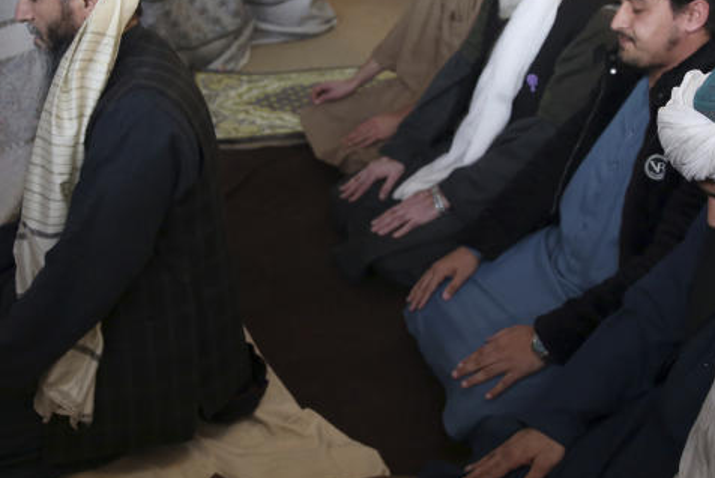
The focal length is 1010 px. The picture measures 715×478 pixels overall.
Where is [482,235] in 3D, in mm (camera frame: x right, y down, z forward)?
(310, -11, 2520)

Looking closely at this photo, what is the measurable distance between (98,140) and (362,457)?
896 mm

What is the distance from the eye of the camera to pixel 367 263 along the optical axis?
278cm

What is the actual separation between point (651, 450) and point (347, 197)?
1.54m

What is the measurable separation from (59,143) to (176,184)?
0.76 ft

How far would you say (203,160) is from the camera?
6.05 ft

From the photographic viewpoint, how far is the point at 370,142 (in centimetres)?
334

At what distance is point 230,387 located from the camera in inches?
82.6

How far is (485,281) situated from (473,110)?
0.61 meters

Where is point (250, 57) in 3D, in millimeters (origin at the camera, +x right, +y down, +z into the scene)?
(-486, -819, 4506)

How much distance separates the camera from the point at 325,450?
2179 millimetres

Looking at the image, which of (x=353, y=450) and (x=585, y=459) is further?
(x=353, y=450)

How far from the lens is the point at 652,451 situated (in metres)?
1.69

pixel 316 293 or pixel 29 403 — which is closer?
pixel 29 403

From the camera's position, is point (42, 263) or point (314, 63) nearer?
point (42, 263)

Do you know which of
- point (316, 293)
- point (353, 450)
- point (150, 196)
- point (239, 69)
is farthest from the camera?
point (239, 69)

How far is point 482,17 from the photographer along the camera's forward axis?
3.03 m

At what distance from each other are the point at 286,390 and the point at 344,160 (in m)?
1.19

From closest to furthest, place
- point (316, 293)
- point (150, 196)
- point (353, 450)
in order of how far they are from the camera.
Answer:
1. point (150, 196)
2. point (353, 450)
3. point (316, 293)

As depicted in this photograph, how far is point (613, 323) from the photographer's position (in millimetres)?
1843

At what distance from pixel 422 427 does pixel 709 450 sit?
0.88 m

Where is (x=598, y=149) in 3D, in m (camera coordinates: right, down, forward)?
(0.55, -0.20, 2.32)

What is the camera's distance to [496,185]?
106 inches
